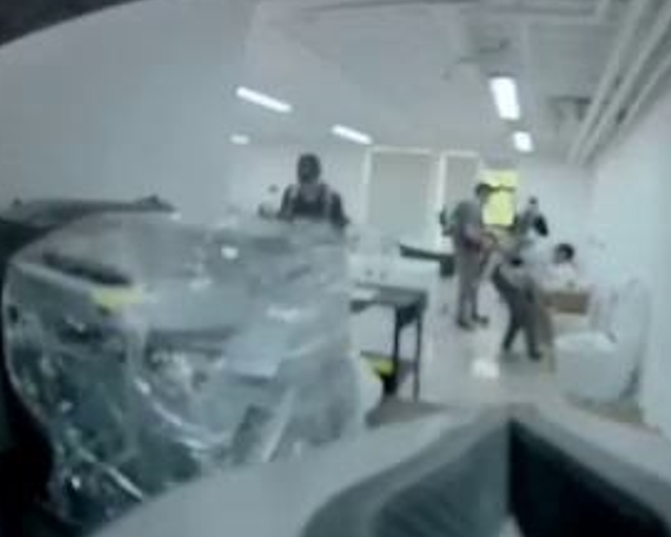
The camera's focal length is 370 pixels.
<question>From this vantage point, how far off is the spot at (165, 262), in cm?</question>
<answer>About 61.0 cm</answer>
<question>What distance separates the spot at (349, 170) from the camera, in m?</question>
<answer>About 4.561 m</answer>
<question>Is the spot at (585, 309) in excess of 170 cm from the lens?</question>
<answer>Yep</answer>
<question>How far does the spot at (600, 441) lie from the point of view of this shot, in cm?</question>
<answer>About 6.9 cm</answer>
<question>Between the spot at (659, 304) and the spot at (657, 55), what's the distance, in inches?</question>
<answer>About 66.8 in</answer>
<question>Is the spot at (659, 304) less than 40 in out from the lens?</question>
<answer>Nope</answer>
